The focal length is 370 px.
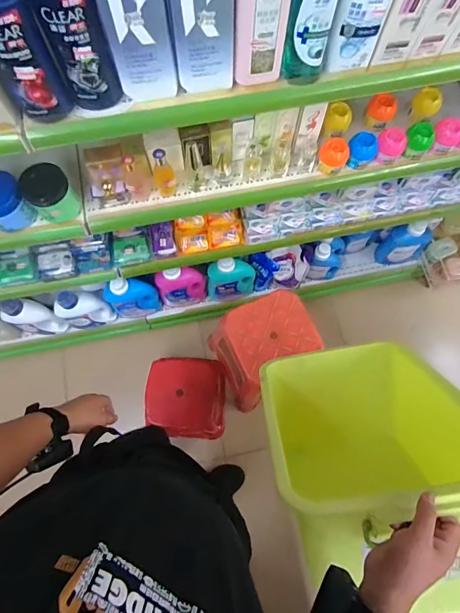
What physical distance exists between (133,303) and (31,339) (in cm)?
53.2

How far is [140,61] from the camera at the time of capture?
0.527m

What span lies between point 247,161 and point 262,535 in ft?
4.427

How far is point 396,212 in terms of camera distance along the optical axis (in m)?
1.203

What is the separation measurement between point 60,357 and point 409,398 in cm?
148.0

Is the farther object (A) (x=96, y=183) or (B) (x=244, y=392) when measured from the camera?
(B) (x=244, y=392)

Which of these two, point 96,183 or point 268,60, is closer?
point 268,60

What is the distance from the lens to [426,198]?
1187 mm

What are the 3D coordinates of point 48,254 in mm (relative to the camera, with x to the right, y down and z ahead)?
(-560, -162, 1130)

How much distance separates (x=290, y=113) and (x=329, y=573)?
0.842m

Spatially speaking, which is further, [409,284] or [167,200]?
[409,284]

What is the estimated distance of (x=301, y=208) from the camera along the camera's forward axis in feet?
3.716

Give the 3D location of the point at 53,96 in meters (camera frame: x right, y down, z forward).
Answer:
(-0.260, -0.309, 0.540)

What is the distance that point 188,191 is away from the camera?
0.890 metres

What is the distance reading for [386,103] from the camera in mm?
900

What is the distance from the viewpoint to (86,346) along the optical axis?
5.599ft

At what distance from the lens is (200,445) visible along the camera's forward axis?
1518 mm

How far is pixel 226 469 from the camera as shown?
152.2cm

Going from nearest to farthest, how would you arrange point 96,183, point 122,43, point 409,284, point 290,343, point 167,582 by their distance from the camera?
point 167,582 < point 122,43 < point 96,183 < point 290,343 < point 409,284

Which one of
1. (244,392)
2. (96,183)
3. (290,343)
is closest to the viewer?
(96,183)

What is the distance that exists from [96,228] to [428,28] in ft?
2.430

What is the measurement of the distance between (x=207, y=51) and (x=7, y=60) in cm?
26.7

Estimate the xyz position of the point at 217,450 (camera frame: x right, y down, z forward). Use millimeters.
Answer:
(-52, 599, 1527)
